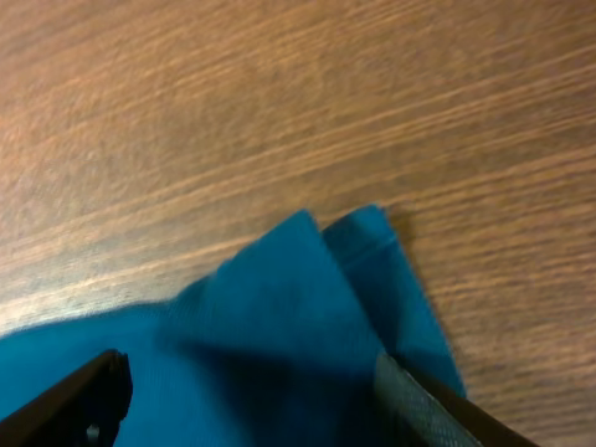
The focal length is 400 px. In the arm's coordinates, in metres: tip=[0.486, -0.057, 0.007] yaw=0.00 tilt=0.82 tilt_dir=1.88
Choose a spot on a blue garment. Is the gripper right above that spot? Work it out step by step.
Blue garment: pixel (252, 352)
Where the gripper would land: (273, 369)
Error right in the picture ≈ -0.006 m
Error up in the picture ≈ 0.005 m
Picture right, in the arm's axes = (cos(yaw), sin(yaw)) = (cos(0.00), sin(0.00)) = (1.000, 0.000)
Picture up, in the arm's axes = (-sin(yaw), cos(yaw)) = (0.000, 1.000)
Move = error right × picture right + error up × picture up = -0.006 × (1.000, 0.000) + 0.005 × (0.000, 1.000) = (-0.006, 0.005) m
Target = tip + move = (0.486, -0.057) + (-0.006, 0.005) = (0.480, -0.052) m
Distance to move = √((-0.006)² + 0.005²) = 0.008 m
Lined up (within 0.02 m)? 0.008 < 0.02, so yes
